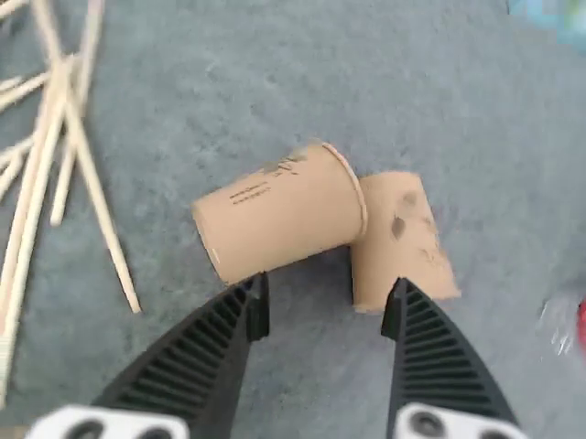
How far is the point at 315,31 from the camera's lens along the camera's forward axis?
0.332 m

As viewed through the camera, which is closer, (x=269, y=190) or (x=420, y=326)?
(x=420, y=326)

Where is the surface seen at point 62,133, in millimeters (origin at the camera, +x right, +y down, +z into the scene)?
(-131, -48, 243)

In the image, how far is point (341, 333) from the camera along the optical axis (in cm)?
28.2

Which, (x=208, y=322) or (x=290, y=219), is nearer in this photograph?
(x=208, y=322)

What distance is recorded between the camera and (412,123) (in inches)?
13.75

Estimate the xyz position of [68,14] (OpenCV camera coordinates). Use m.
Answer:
(-0.137, -0.125, 0.259)

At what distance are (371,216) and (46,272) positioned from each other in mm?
191

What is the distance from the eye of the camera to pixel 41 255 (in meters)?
0.231

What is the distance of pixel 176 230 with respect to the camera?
0.261 meters

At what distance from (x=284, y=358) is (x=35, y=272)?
154 millimetres

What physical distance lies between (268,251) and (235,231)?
20mm

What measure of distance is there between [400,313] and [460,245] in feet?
0.838

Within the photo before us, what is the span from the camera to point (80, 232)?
0.241 m

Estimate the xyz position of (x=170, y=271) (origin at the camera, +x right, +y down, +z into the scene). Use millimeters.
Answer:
(-72, 34, 254)

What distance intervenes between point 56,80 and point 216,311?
20.6 centimetres

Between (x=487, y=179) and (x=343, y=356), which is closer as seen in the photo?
(x=343, y=356)

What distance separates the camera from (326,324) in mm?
281

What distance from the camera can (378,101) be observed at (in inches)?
13.40

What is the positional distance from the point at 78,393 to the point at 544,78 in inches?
19.18

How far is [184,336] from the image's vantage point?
0.100 meters

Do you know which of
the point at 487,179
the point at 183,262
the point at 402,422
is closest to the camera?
the point at 402,422

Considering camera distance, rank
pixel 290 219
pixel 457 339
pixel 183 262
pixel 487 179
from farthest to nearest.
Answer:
pixel 487 179 > pixel 183 262 > pixel 290 219 > pixel 457 339
